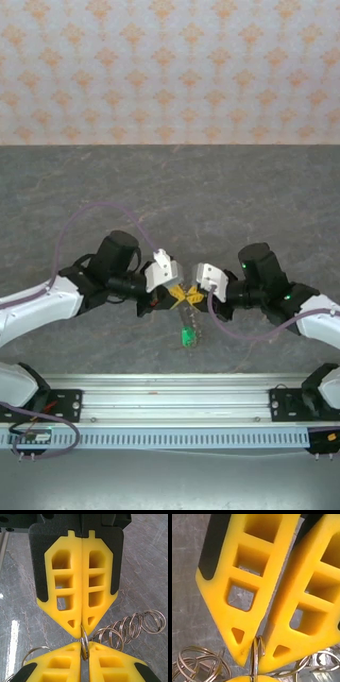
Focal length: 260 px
| point 250,584 distance from viewpoint (cm) | 8 |
| point 188,641 distance from viewpoint (cm) | 23 |
| point 286,518 distance from viewpoint (cm) | 8 |
| point 260,580 distance from viewpoint (cm) | 8 |
| point 207,596 distance from viewpoint (cm) | 9 |
| point 217,526 distance from viewpoint (cm) | 8 |
